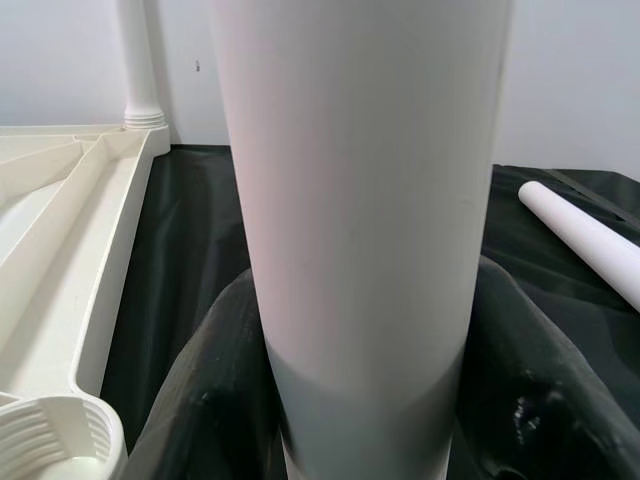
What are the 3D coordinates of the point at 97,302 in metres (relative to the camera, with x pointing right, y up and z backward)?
(-0.110, -0.033, -0.198)

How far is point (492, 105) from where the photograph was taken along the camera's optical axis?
5.8 centimetres

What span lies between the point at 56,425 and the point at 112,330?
0.259 feet

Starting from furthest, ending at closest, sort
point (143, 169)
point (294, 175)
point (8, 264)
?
1. point (143, 169)
2. point (8, 264)
3. point (294, 175)

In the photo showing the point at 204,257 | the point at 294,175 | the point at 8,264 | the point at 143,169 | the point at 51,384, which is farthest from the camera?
the point at 143,169

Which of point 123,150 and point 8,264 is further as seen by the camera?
point 123,150

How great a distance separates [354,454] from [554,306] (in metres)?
0.25

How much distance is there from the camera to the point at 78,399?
13.6 cm

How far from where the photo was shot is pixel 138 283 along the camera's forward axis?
0.820 feet

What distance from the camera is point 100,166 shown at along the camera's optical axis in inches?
17.31

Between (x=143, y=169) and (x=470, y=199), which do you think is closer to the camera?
(x=470, y=199)

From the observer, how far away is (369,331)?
0.182ft

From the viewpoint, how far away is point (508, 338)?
0.06 meters

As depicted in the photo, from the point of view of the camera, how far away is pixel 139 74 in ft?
1.70

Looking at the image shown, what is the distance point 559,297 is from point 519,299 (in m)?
0.24

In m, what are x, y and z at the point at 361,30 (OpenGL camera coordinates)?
(0.005, 0.025, -0.048)

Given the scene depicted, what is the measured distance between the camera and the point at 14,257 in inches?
9.34

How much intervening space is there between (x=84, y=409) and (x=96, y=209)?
253mm

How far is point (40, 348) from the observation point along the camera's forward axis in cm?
19.4

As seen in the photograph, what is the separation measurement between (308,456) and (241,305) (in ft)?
0.09

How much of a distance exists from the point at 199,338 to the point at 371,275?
29 mm

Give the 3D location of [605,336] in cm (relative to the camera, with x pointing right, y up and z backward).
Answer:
(16.7, -6.0, -23.5)

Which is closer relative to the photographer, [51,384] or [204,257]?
[51,384]
